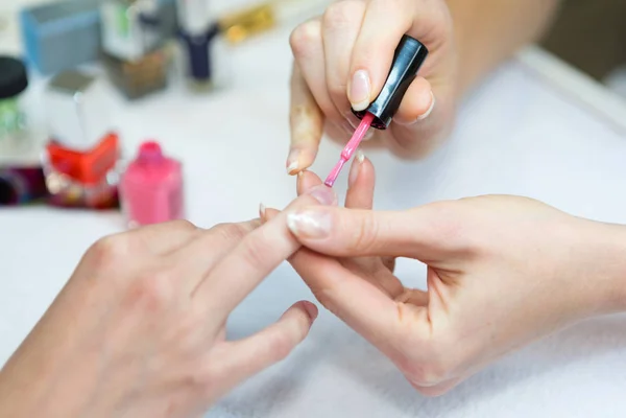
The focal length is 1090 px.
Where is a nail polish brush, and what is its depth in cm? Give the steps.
Position in the image: (385, 98)
Opposite edges: (329, 186), (420, 43)
Size in the image = √((420 − 329)² + (186 − 43)²) = 169 px
Physical size ≈ 6.9 cm
Depth = focal length × physical size / size in the image = 1090 × 6.9 / 169 = 44.5 cm
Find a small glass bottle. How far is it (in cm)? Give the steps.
Position in the image: (80, 143)
Opposite edges: (73, 71), (87, 207)
Size in the image = √((87 − 73)² + (207 − 71)²) = 137 px
Physical size ≈ 6.5 cm
Depth = focal length × physical size / size in the image = 1090 × 6.5 / 137 = 51.7 cm
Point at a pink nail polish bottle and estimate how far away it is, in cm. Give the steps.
Position in the image: (152, 187)
Opposite edges: (150, 224), (154, 142)
Size in the image = √((154 − 150)² + (224 − 142)²) = 82 px
Physical size ≈ 3.7 cm
Depth = focal length × physical size / size in the image = 1090 × 3.7 / 82 = 49.2 cm
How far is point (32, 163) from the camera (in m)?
0.537
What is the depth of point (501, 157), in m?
0.548
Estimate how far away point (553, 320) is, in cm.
42.5
